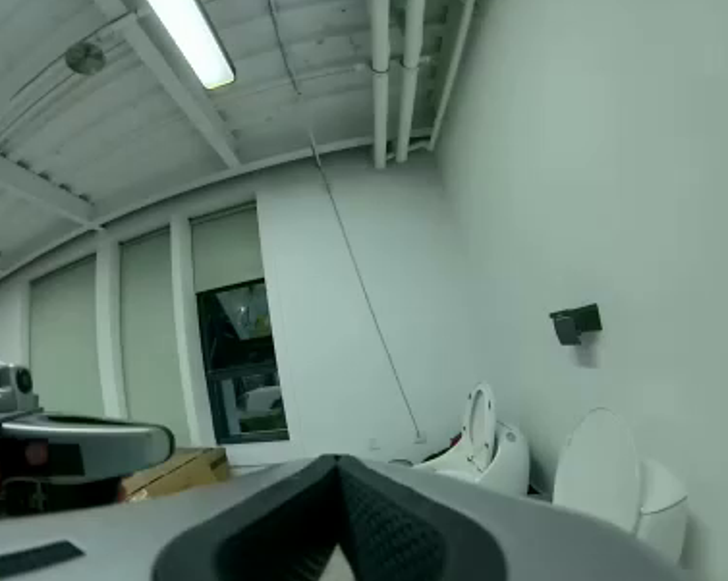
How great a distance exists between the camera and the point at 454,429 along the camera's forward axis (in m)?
1.967

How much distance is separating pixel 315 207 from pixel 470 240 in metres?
1.234

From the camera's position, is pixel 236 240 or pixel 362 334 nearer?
pixel 362 334

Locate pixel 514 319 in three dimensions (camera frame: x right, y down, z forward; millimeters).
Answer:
(867, 156, 1587)

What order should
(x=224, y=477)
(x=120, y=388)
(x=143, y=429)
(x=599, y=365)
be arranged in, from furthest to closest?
1. (x=120, y=388)
2. (x=224, y=477)
3. (x=599, y=365)
4. (x=143, y=429)

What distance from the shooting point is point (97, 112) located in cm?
139.7

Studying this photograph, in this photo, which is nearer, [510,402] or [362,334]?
[510,402]

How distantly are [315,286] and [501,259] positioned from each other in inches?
51.65

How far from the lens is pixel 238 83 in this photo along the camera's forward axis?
166.5cm

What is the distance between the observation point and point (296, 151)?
223.3 cm

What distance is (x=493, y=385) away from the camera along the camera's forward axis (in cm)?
197.8

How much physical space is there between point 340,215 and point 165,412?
2366 mm

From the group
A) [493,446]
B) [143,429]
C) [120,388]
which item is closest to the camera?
[143,429]

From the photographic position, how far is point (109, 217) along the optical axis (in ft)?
7.367

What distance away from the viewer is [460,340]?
2089mm

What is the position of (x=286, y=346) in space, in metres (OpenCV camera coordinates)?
(-0.586, 0.425, 2.129)

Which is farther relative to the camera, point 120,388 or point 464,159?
point 120,388

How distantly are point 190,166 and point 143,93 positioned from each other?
2.778 feet

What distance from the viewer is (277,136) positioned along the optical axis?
223.7 centimetres

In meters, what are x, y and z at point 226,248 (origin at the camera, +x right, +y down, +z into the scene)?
(-1.257, -0.409, 2.506)

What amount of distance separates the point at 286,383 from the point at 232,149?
191.3 cm

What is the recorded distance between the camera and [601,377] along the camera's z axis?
931 mm

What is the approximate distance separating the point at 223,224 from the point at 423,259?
185.9 cm
